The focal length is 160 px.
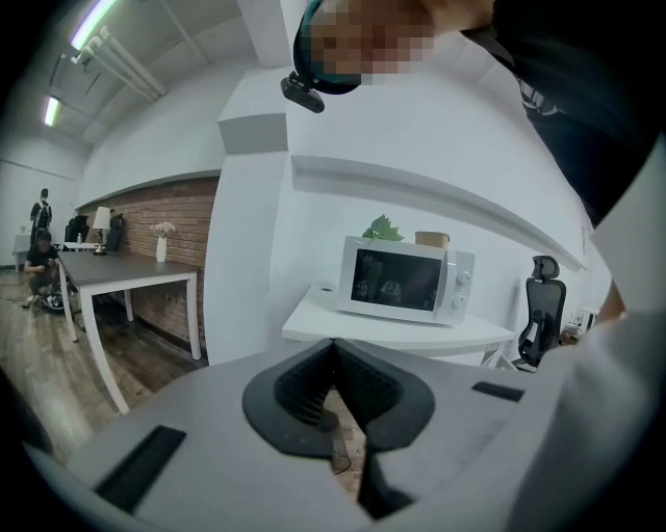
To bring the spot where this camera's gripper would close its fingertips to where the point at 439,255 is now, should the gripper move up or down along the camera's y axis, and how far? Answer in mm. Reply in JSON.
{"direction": "up", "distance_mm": 82}

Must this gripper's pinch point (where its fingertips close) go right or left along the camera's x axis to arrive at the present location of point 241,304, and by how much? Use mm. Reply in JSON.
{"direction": "left", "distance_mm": 471}

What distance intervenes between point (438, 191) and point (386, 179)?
1.207ft

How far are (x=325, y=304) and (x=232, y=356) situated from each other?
0.712 metres

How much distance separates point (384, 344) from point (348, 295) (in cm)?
18.6

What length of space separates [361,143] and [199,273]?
135.5 centimetres

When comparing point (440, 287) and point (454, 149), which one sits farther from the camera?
point (454, 149)

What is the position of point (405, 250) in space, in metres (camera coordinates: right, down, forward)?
(0.224, -0.041, 0.443)

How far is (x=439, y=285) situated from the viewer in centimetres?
42.3

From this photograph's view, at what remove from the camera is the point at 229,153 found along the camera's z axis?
2.344 feet

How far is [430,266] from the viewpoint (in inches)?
16.91

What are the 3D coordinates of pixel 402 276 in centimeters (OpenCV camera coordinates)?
(21.7, 3.8, 45.0)

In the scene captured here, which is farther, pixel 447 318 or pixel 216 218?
pixel 216 218

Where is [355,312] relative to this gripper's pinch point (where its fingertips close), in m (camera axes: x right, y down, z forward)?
(0.070, 0.097, 0.368)

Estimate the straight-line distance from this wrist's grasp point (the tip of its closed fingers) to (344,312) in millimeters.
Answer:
422

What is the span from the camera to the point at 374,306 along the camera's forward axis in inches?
18.41

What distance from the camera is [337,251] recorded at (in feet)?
3.016

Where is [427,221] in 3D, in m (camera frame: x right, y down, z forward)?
(0.624, -0.276, 0.904)

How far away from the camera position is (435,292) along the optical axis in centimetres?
42.8

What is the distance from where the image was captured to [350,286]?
48.0cm

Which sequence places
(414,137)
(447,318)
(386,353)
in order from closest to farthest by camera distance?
(386,353) → (447,318) → (414,137)

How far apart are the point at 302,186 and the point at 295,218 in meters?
0.210

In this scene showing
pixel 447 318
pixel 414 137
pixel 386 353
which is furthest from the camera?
pixel 414 137

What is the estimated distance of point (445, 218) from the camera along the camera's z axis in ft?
2.954

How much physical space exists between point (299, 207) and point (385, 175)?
0.553 m

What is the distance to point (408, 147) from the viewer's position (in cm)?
73.2
